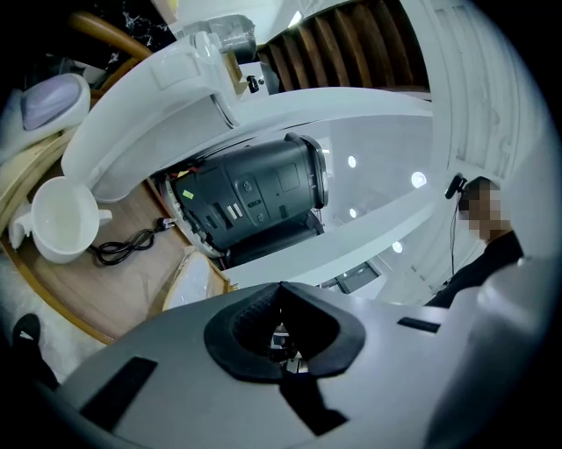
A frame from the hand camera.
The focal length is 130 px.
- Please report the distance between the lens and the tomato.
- I don't see any tomato in this image.
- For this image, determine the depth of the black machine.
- approximately 78 cm
